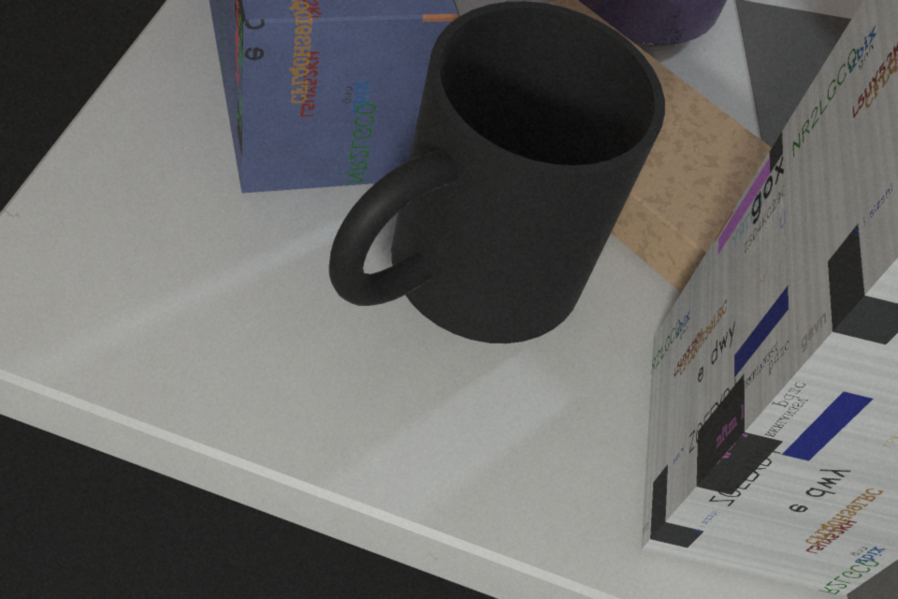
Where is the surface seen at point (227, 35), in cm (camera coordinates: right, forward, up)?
(-7.4, 34.4, 8.9)

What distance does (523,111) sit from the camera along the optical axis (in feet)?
1.119

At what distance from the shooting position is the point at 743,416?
246mm

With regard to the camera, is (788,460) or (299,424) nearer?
(788,460)

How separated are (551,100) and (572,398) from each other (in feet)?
0.318

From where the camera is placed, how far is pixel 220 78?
0.385 metres

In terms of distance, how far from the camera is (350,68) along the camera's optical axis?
31.8 cm

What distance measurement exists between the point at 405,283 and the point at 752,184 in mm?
106

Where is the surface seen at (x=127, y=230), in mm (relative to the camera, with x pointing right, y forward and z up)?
(-106, 338, 23)

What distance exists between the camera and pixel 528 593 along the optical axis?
0.308 meters

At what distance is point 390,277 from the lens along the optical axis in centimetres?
31.4

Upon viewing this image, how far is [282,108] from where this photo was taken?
1.067 feet

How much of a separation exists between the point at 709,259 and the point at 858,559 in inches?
3.69

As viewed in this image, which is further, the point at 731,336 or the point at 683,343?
the point at 683,343

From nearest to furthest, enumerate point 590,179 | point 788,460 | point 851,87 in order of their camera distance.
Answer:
point 851,87
point 788,460
point 590,179

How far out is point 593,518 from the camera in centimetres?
30.8

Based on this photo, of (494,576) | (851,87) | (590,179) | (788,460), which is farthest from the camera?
(494,576)

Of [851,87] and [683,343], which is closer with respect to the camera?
[851,87]

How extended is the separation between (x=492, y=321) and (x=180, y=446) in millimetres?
103

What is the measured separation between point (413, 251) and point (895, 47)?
15.8 centimetres

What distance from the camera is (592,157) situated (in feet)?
1.106

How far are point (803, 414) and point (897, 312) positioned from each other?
0.041m

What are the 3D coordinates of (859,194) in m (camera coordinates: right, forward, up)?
(0.084, 0.210, 0.022)
